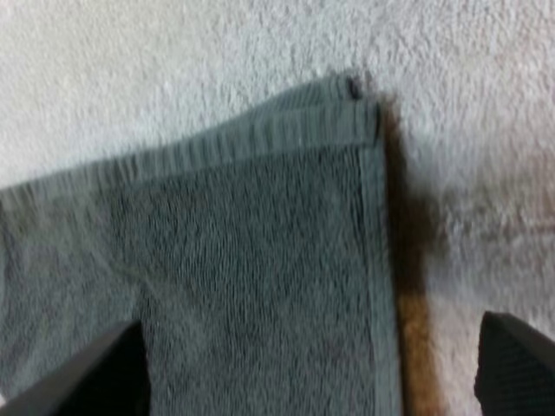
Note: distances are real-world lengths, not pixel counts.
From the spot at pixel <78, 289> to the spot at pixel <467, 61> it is 25.4 cm.
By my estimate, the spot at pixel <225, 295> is 23.3 cm from the camera.
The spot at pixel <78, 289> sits 31.9 cm from the camera.
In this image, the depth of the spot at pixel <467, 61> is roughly 16.3 cm.
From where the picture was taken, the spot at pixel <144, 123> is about 26.8 cm away.
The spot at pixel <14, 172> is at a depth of 36.2 cm.
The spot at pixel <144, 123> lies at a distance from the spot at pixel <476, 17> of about 16.8 cm.
